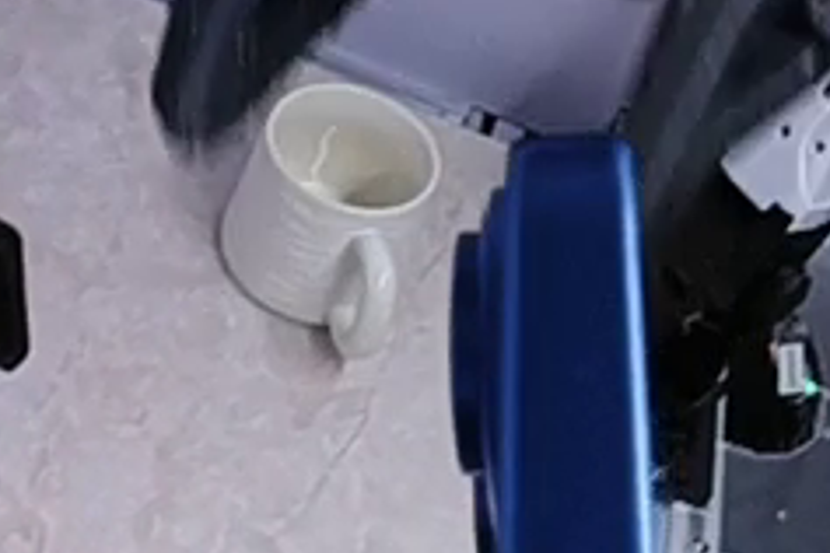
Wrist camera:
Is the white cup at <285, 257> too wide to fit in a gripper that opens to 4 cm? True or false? True.
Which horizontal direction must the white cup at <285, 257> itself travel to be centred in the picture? right
